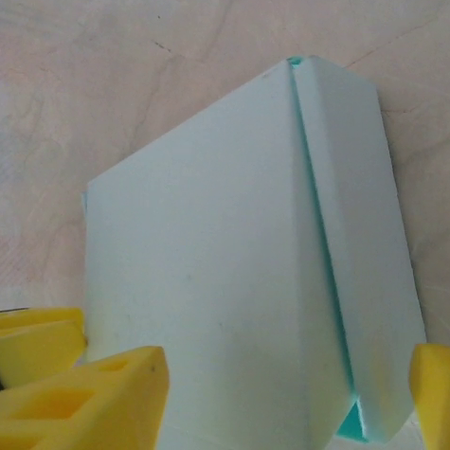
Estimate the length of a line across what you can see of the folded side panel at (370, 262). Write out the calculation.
True span ≈ 10.3 cm
Edges: (332, 64), (402, 425)
Span in the image = √((402 − 332)² + (425 − 64)²) = 368 px
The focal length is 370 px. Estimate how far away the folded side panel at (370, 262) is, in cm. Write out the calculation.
Distance = focal length × true span ÷ span in the image = 370 × 10.3 ÷ 368 = 10.4 cm
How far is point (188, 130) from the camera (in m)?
0.134
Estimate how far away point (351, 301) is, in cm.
9.6
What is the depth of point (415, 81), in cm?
12.1
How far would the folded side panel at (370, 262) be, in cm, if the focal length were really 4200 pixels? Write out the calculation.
Distance = focal length × true span ÷ span in the image = 4200 × 10.3 ÷ 368 = 117.6 cm
